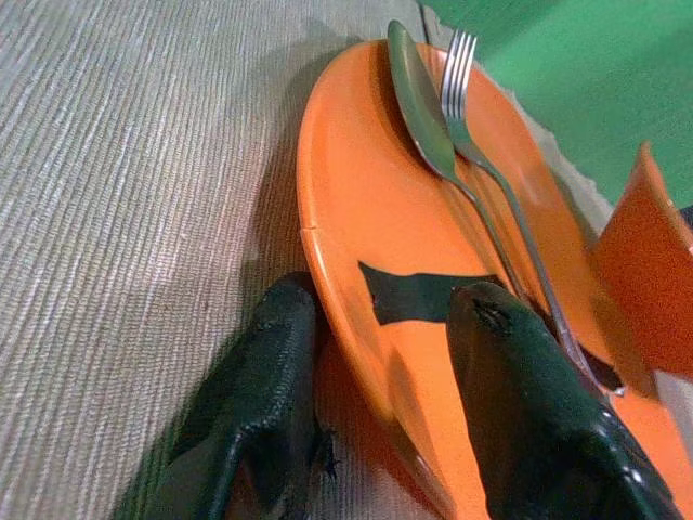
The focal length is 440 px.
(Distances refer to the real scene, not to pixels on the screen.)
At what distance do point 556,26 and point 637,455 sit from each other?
31.7cm

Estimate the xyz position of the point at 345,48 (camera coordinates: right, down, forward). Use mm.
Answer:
(-2, -83, 170)

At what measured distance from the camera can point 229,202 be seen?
0.363 ft

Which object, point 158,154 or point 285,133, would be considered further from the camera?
point 285,133

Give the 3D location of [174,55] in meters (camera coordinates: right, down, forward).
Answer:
(-0.046, -0.054, 0.114)

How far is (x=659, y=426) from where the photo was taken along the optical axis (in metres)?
0.204

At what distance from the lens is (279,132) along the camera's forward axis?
0.130 m

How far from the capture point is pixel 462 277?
15.7cm

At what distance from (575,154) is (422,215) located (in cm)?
32.0

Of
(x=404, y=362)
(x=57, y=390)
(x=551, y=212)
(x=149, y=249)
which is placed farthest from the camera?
(x=551, y=212)

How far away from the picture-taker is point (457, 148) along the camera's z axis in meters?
0.196

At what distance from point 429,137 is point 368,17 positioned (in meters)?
0.065

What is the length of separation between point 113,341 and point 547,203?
0.806ft

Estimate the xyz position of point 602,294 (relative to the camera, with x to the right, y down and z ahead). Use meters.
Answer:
(0.138, 0.018, 0.242)

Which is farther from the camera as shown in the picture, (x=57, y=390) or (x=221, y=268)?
(x=221, y=268)

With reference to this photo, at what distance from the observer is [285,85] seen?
0.456 ft

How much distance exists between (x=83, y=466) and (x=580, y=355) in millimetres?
184

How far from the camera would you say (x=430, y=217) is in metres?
0.164

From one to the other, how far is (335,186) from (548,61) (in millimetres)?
271

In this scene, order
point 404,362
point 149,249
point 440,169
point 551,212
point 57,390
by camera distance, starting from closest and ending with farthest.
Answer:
1. point 57,390
2. point 149,249
3. point 404,362
4. point 440,169
5. point 551,212

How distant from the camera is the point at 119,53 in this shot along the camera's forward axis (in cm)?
10.3

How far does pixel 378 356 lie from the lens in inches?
4.03

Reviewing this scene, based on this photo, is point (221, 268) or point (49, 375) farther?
point (221, 268)
